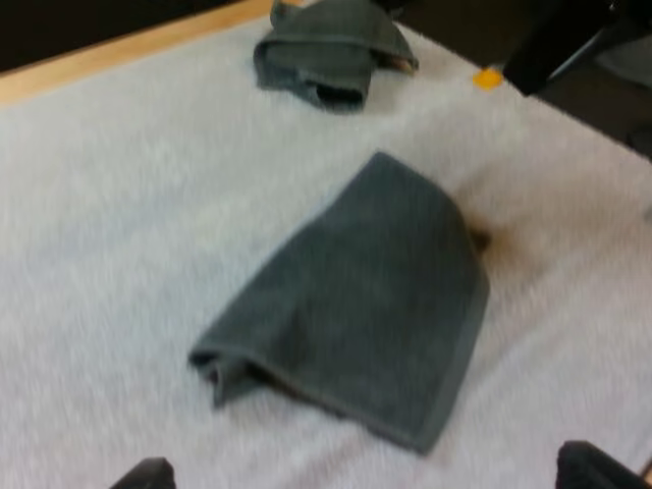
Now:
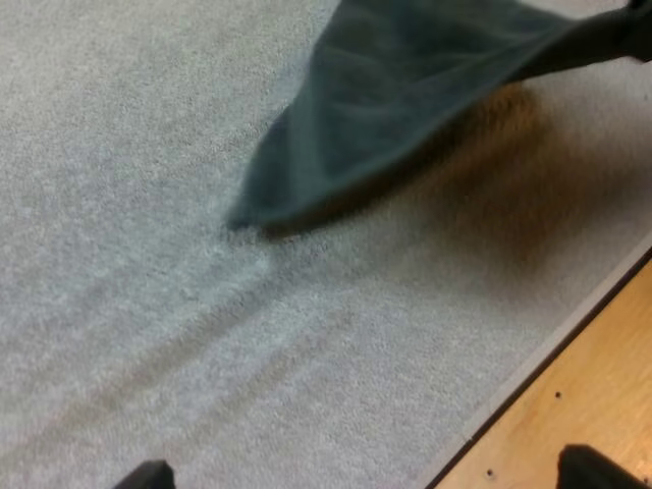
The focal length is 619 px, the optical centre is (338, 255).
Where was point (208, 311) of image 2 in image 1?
out of view
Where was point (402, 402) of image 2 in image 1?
out of view
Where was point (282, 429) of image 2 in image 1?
out of view
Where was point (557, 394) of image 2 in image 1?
out of view
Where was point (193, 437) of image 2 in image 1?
out of view
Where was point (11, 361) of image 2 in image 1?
out of view
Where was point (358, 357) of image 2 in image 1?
out of view
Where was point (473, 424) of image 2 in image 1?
out of view
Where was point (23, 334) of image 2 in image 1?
out of view
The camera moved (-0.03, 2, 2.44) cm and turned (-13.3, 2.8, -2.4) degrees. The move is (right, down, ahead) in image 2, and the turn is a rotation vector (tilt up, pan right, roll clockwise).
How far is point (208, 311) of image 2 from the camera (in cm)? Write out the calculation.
In image 1: out of view, so can't triangulate
Depth by eye: about 36.3 cm
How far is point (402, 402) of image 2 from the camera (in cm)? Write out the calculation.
In image 1: out of view, so can't triangulate
Depth by eye: about 35.5 cm
